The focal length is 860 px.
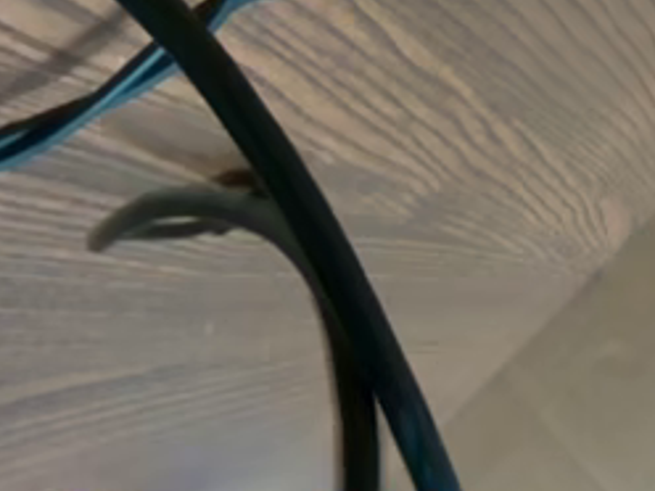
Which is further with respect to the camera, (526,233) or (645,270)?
(645,270)

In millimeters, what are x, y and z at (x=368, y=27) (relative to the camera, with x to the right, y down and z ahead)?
(14, -68, 271)

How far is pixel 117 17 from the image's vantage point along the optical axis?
207mm

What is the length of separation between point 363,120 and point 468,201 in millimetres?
153

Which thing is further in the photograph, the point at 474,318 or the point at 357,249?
the point at 474,318

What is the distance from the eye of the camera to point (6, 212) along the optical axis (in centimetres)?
23.6

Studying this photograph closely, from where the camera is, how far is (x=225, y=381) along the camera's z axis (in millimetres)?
415

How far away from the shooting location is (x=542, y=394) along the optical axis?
914 mm

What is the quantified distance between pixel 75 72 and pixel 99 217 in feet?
0.193

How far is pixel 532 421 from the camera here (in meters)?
0.918

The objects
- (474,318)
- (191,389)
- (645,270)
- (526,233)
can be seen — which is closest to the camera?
(191,389)

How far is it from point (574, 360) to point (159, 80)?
30.22 inches

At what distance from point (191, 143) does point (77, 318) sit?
73 millimetres

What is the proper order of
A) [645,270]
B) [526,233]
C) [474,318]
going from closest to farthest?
1. [526,233]
2. [474,318]
3. [645,270]

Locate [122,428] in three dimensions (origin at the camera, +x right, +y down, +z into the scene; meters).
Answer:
(-0.081, 0.076, 0.382)

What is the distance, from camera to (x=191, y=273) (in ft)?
1.045

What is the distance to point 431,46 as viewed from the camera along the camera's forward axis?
0.997 ft

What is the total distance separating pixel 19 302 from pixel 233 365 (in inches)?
6.01

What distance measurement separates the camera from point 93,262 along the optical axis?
0.276 meters

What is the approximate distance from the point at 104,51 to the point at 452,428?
812mm

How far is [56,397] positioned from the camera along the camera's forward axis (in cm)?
32.5

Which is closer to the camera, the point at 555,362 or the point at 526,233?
the point at 526,233

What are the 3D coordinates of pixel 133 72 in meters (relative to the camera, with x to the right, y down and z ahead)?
(-0.042, -0.039, 0.207)
